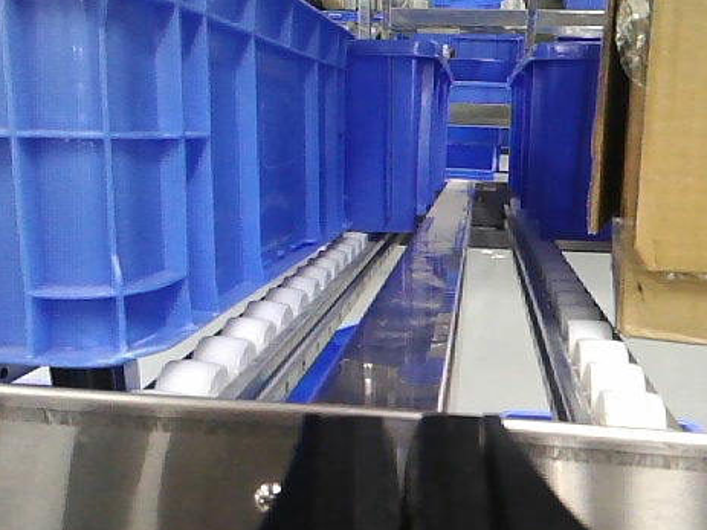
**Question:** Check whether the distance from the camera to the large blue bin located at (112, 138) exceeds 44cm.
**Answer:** no

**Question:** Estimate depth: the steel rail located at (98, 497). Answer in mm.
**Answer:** approximately 216mm

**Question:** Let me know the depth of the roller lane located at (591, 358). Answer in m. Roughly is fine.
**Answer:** approximately 0.31m

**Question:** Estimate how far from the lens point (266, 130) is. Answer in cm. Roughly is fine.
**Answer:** approximately 43cm

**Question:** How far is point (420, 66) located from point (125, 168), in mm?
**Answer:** approximately 442mm

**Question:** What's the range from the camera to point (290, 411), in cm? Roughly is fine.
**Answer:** approximately 21cm

